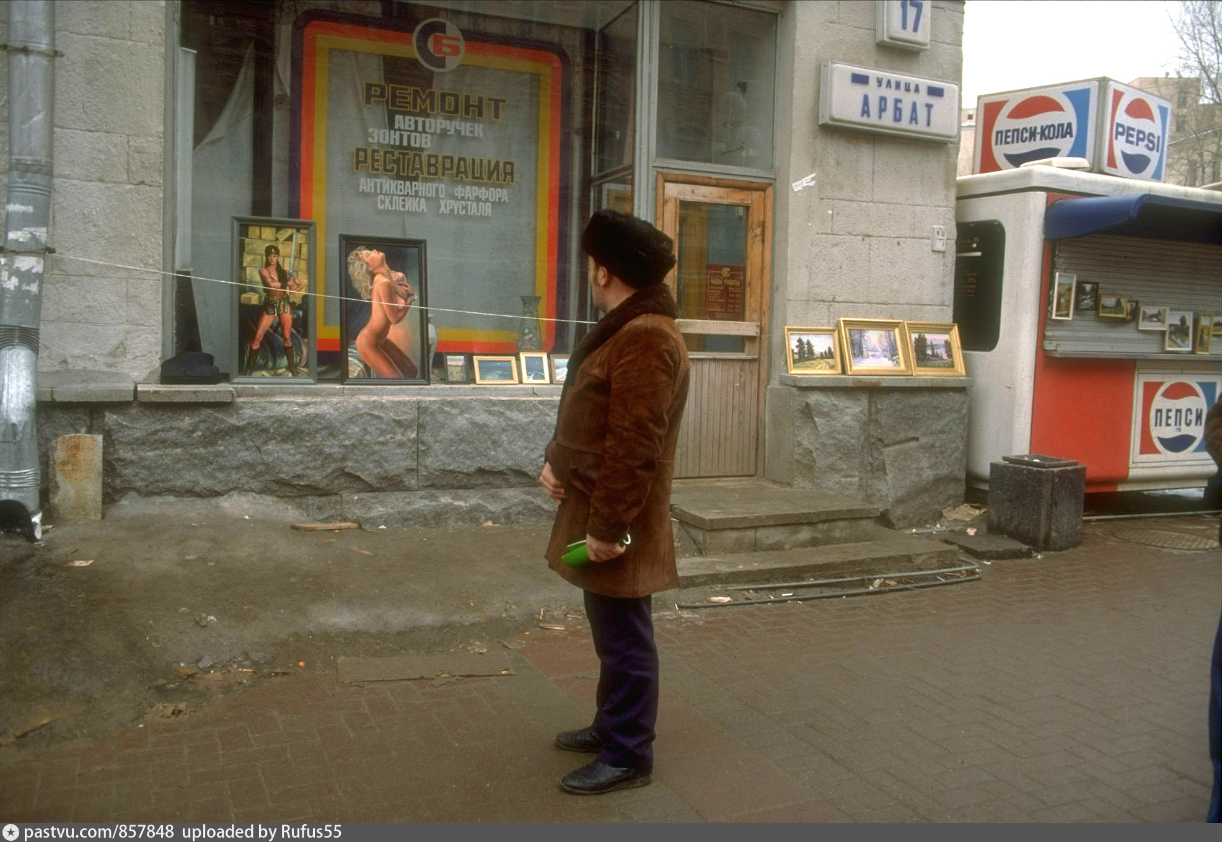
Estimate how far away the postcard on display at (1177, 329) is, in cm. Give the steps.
Edges: (1178, 311), (1178, 352)
Real size ≈ 34.2 cm
Apparent size = 352 - 311 = 41 px
Focal length ≈ 1070 px
Distance = focal length · real size / apparent size = 1070 · 34.2 / 41 = 892.5 cm
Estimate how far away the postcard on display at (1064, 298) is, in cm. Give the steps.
Edges: (1066, 272), (1061, 320)
Real size ≈ 36.6 cm
Apparent size = √((1066 - 1061)² + (320 - 272)²) = 48 px
Distance = focal length · real size / apparent size = 1070 · 36.6 / 48 = 815.9 cm
